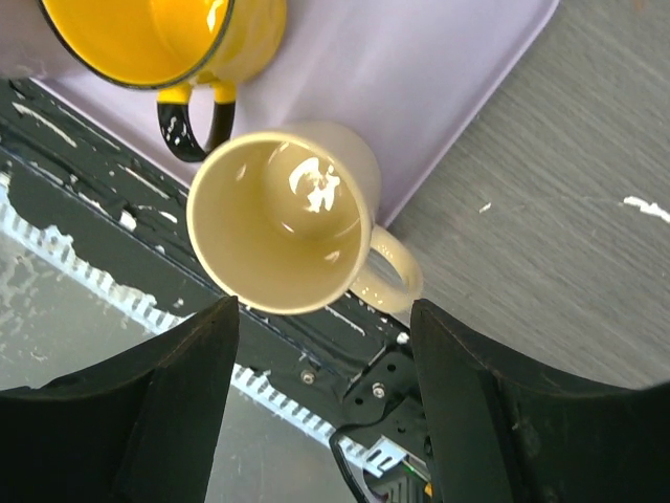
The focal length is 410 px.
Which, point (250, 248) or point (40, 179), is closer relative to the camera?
point (250, 248)

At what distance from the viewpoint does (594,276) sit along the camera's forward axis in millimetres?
255

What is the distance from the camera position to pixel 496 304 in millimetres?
273

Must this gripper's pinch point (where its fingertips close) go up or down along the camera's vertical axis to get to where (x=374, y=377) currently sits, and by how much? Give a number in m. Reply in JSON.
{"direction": "down", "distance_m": 0.072}

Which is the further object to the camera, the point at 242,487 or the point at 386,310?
the point at 242,487

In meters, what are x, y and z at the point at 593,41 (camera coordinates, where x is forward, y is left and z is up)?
(0.211, -0.137, 0.112)

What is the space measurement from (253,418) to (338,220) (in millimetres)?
200

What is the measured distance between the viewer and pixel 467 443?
0.290 feet

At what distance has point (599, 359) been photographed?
0.901 ft

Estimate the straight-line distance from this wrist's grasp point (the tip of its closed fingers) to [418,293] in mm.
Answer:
75

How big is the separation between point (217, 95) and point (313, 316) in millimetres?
160

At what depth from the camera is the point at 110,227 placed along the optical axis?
0.300 m

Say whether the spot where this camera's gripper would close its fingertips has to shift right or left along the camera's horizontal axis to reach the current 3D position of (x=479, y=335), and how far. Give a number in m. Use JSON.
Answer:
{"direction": "right", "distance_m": 0.040}

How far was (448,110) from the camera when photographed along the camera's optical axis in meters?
0.232

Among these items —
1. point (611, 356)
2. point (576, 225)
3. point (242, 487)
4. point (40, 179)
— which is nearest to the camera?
point (576, 225)

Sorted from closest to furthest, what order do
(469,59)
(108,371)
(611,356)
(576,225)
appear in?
1. (108,371)
2. (469,59)
3. (576,225)
4. (611,356)

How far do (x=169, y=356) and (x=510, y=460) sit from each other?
70 mm

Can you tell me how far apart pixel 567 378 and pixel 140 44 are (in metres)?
0.227

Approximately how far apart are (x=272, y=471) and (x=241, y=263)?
0.817 ft

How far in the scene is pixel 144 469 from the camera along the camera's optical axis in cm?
7.5

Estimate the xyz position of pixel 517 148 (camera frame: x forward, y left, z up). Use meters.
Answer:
(0.236, -0.109, 0.062)

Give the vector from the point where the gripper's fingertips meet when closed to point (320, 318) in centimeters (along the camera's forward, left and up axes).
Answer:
(15.0, 0.4, -2.7)

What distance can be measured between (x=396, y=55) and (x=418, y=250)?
0.118 meters

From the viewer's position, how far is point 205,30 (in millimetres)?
225

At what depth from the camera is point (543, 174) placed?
0.239 m

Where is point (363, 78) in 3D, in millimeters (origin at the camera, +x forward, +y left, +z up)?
(234, -20, 102)

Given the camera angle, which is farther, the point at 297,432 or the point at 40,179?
the point at 297,432
